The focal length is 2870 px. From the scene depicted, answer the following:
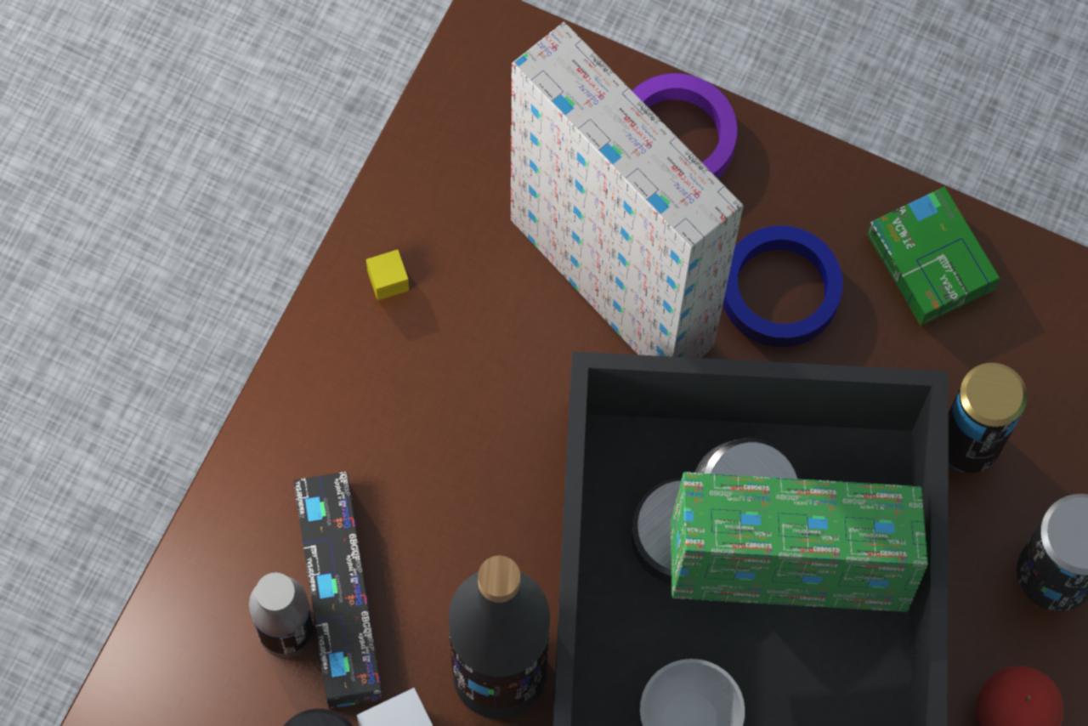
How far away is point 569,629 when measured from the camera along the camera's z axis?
2215 mm

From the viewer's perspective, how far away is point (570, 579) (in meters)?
2.228

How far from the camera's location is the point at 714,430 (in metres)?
2.393

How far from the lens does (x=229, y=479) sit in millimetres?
2376

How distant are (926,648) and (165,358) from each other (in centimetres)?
123.5

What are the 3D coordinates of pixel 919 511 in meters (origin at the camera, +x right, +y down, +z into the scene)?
(0.291, 0.115, 2.228)

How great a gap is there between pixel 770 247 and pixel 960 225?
0.161 metres

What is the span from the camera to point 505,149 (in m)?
2.479

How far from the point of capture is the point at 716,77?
3339 mm

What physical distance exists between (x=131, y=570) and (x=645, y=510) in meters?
0.967

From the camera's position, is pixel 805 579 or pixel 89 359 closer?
pixel 805 579

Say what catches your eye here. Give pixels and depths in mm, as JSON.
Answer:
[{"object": "box", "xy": [797, 541], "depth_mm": 2200}]

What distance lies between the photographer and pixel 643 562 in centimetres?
233.4

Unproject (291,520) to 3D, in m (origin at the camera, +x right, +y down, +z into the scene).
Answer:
(-0.208, 0.130, 2.366)

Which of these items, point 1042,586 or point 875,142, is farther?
point 875,142

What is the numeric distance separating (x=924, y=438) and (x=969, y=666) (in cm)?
19.0

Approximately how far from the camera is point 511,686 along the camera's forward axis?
220.7 centimetres

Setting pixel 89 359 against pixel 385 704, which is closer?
pixel 385 704
